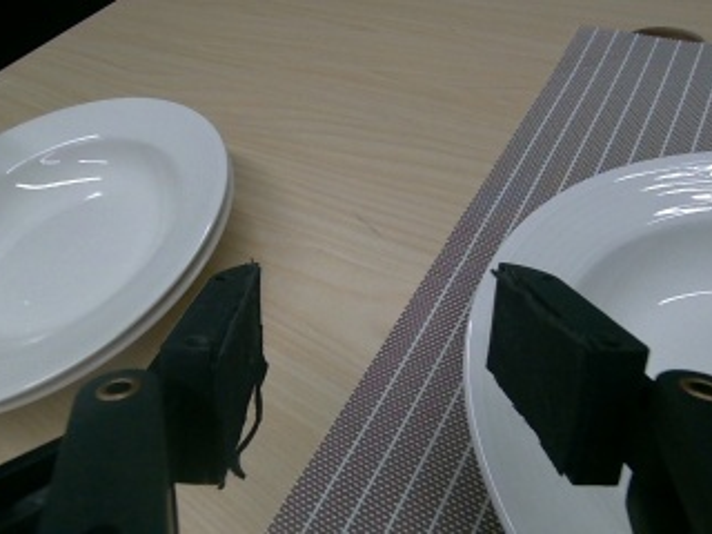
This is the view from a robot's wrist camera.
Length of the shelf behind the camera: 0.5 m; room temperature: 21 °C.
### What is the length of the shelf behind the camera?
0.5 m

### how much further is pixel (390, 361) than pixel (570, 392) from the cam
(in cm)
13.8

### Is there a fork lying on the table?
No, there is no fork in view.

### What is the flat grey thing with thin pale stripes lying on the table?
It is a placemat.

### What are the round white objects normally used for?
They are normally used for serving and eating food.

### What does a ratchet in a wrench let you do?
It lets you keep turning a fastener one way without taking the wrench off between strokes.

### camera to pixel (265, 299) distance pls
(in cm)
24.1

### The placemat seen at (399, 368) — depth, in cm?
20.8

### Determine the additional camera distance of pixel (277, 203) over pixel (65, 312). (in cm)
4.0

